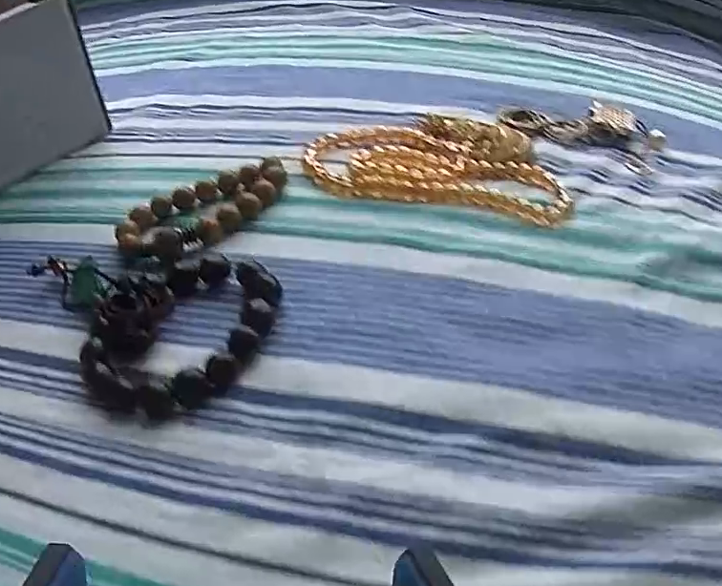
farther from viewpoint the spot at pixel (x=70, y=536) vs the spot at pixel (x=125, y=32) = The spot at pixel (x=125, y=32).
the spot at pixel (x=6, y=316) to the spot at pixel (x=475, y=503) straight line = 20.1 cm.
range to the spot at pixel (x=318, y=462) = 17.2 cm.
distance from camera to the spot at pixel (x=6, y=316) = 21.8 cm.
